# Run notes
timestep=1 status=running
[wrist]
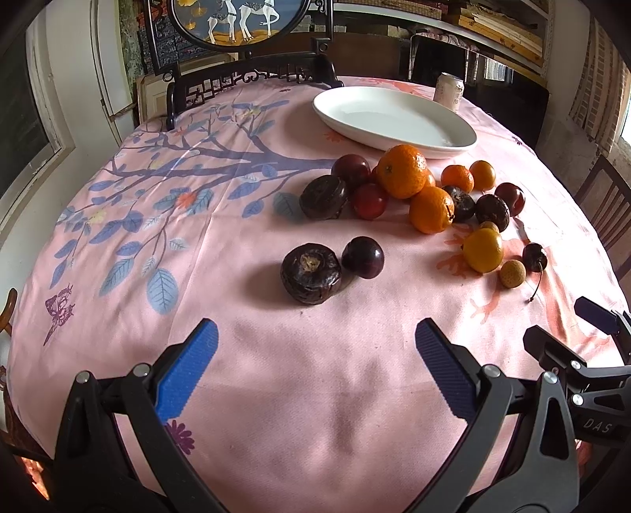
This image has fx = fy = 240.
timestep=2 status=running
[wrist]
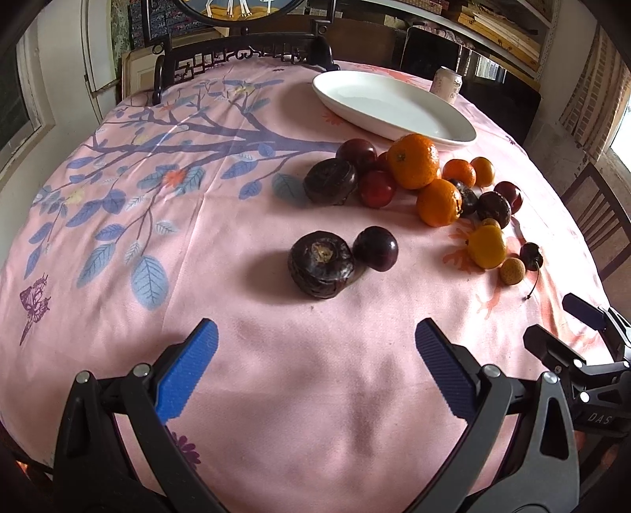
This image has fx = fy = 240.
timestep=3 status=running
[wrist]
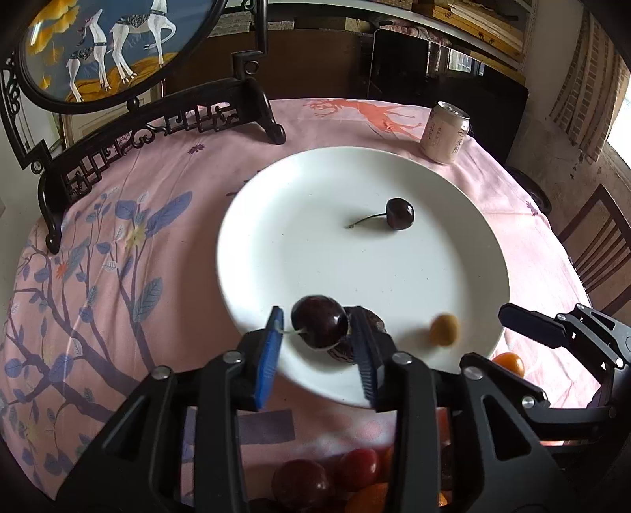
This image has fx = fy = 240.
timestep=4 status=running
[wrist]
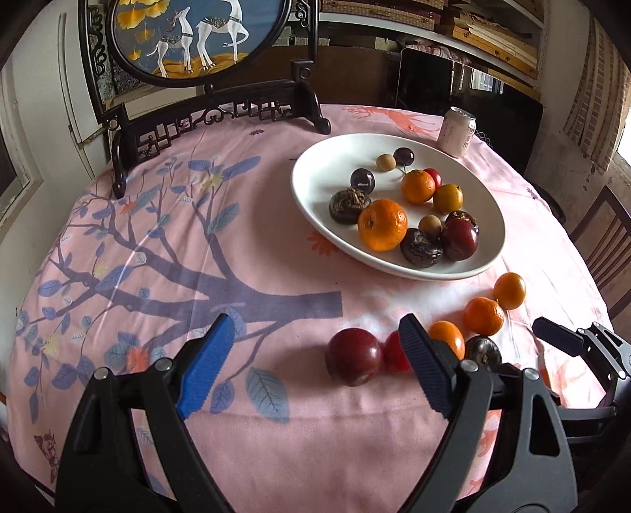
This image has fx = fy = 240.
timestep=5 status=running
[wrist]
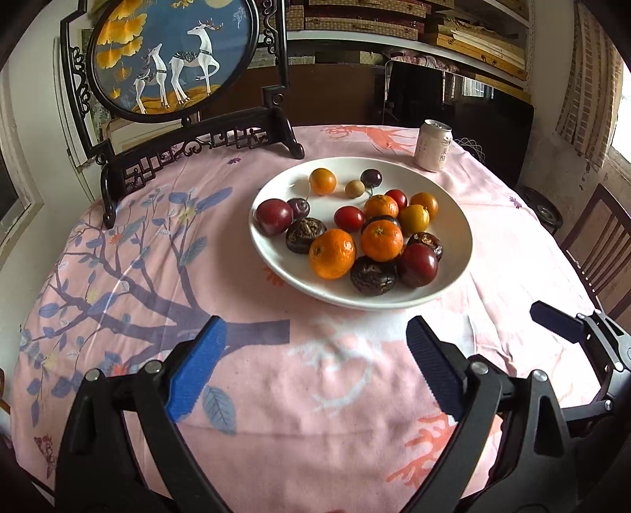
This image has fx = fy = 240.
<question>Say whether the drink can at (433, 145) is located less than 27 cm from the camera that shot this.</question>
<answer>no</answer>
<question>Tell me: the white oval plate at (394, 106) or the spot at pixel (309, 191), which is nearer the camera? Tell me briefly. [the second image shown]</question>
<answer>The spot at pixel (309, 191), it seems.</answer>
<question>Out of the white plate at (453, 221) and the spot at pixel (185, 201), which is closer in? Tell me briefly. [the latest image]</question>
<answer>The nearer one is the white plate at (453, 221).</answer>
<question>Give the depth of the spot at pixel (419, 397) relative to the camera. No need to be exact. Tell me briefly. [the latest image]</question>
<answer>16 cm or so.</answer>
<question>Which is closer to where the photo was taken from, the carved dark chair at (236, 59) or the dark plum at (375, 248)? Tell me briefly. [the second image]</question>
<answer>Closer: the dark plum</answer>
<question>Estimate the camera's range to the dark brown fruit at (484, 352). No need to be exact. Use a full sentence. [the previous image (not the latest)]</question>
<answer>The camera is 14 cm from the dark brown fruit at (484, 352).</answer>
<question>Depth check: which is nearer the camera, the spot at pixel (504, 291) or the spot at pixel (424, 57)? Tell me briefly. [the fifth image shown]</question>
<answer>The spot at pixel (504, 291) is nearer.</answer>
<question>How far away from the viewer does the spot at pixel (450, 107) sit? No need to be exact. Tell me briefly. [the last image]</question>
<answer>Depth: 188 cm.</answer>
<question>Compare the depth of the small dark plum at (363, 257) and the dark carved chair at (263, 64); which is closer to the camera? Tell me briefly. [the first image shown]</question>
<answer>That would be the small dark plum.</answer>
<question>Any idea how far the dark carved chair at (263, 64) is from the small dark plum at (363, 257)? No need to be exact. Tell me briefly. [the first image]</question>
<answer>approx 51 cm</answer>
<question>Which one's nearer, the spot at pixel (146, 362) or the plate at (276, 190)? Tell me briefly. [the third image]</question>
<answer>The spot at pixel (146, 362).</answer>
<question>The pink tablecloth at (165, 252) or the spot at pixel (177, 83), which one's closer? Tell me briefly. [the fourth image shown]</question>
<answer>The pink tablecloth at (165, 252), it seems.</answer>
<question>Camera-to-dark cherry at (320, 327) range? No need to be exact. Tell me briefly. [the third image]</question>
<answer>Close to 11 cm.</answer>
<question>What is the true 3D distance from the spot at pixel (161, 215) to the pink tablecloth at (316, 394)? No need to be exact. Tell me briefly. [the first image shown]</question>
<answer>That's roughly 22 cm.</answer>
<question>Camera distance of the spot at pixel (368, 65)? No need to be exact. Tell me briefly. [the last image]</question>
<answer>Roughly 85 cm from the viewpoint.</answer>
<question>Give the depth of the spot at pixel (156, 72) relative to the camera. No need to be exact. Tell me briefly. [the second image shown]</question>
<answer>Approximately 28 cm.</answer>
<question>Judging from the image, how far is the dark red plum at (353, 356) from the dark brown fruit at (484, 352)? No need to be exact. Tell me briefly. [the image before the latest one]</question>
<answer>About 11 cm, straight-line.</answer>
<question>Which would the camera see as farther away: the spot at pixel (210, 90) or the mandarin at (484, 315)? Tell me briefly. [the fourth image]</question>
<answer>My answer is the spot at pixel (210, 90).</answer>
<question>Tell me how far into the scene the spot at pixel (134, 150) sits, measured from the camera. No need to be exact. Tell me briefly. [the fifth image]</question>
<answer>32 cm or so.</answer>
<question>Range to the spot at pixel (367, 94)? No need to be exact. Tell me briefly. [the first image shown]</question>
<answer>I'd estimate 38 cm.</answer>
